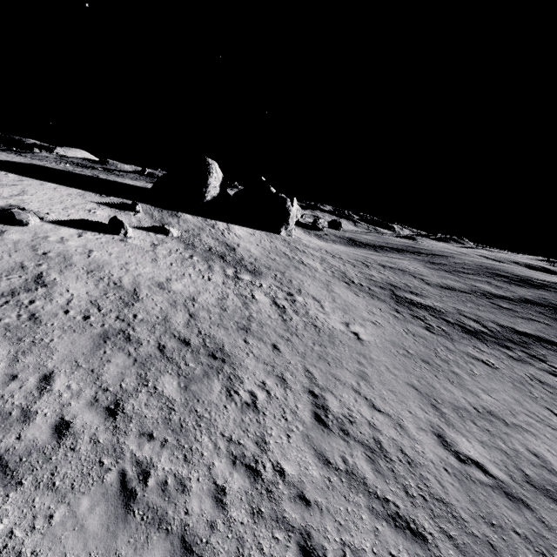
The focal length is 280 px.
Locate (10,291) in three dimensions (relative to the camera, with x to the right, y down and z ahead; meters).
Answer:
(-10.36, 0.49, 10.74)

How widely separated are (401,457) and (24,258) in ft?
58.3

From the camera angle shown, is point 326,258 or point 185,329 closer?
point 185,329

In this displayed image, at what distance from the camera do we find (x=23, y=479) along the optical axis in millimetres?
5543

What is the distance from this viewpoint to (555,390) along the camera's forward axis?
15398mm

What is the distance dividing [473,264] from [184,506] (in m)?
69.7

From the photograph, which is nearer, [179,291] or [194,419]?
[194,419]

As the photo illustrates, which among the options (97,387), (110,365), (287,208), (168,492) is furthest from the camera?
(287,208)

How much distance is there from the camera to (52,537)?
488 centimetres

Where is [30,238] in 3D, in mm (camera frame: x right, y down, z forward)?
(-13418, -2138, 15039)

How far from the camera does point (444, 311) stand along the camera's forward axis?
2569 centimetres

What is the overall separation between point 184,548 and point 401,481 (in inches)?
233

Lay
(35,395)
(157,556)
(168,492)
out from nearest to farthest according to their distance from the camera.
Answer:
(157,556)
(168,492)
(35,395)

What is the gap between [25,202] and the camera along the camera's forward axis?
62.3ft

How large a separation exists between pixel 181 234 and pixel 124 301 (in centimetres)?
1404

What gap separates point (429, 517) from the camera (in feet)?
23.2

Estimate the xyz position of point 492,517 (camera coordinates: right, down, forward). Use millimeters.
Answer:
(5733, 6410, 7473)

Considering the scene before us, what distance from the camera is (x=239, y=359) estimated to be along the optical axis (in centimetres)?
1143

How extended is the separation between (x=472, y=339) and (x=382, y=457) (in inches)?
632

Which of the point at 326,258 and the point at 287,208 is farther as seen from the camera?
the point at 287,208

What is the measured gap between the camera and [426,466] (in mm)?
8602

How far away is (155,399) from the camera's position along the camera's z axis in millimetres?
8305

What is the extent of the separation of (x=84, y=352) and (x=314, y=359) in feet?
29.8
